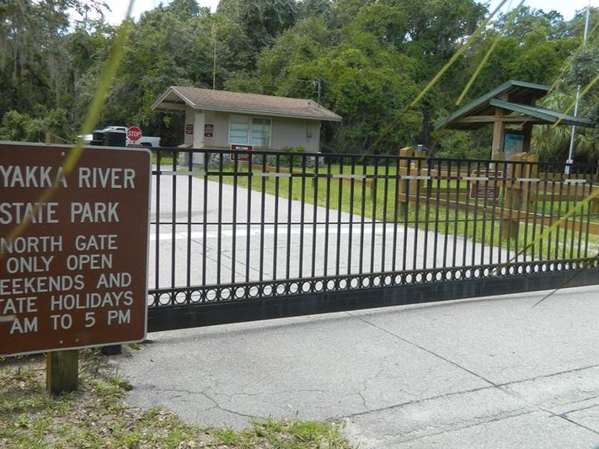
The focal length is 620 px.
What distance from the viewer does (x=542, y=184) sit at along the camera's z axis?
735cm

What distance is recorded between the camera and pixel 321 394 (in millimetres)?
4150

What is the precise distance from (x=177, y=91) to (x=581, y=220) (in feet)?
73.0

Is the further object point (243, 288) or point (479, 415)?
point (243, 288)

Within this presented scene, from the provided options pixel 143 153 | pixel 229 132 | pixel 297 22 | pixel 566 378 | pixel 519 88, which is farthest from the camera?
pixel 229 132

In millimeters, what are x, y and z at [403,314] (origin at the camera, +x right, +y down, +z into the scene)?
(998, 873, 6084)

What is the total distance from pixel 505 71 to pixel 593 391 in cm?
233

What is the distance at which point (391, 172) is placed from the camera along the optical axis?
1642 cm

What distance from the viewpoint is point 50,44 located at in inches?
833

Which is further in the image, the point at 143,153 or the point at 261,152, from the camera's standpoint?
the point at 261,152

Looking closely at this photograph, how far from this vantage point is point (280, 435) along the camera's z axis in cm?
352

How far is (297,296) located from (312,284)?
0.19m

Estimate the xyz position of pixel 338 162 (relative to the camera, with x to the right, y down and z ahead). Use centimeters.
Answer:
(36, -59, 594)

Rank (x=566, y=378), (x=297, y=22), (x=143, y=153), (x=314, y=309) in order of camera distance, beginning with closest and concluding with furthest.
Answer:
(x=297, y=22), (x=143, y=153), (x=566, y=378), (x=314, y=309)

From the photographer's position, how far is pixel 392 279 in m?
6.14

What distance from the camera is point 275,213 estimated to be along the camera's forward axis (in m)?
5.47

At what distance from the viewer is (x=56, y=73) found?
22.9m

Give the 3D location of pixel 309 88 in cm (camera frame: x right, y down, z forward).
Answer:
(50, -692, 3178)

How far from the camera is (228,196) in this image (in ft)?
48.1

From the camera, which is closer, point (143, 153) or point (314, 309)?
point (143, 153)

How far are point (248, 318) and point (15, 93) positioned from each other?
36.1 meters

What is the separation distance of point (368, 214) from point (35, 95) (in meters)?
28.1

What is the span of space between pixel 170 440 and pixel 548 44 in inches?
106
